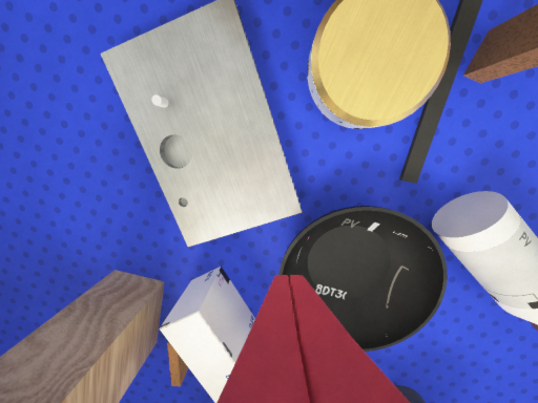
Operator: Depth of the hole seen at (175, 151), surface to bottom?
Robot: 0.3 inches.
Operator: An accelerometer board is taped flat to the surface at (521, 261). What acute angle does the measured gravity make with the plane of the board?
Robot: 88°.
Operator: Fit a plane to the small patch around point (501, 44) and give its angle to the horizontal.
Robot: 90°.
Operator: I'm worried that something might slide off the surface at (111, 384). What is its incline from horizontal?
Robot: 90°.
